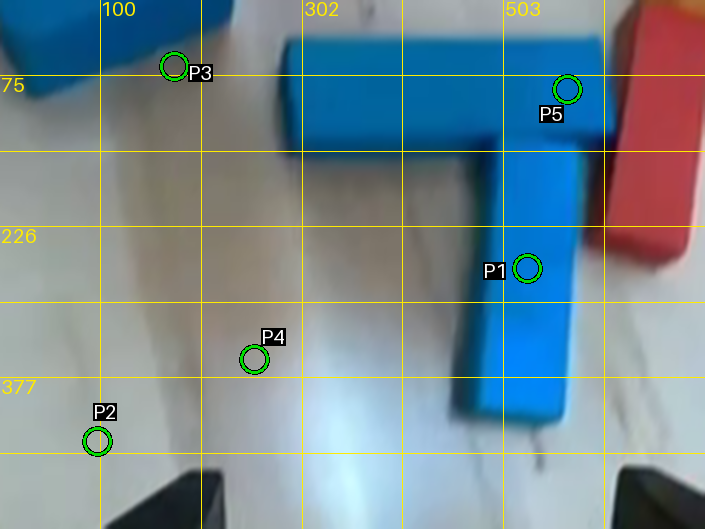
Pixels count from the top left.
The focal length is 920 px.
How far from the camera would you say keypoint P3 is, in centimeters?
25.6 centimeters

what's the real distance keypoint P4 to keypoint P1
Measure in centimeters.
7.4 centimeters

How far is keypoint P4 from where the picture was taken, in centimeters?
23.4 centimeters

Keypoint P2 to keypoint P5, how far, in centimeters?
15.7 centimeters

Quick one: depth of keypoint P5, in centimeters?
26.1 centimeters

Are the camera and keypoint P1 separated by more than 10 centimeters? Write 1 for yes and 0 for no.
1

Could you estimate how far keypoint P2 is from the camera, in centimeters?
22.0 centimeters

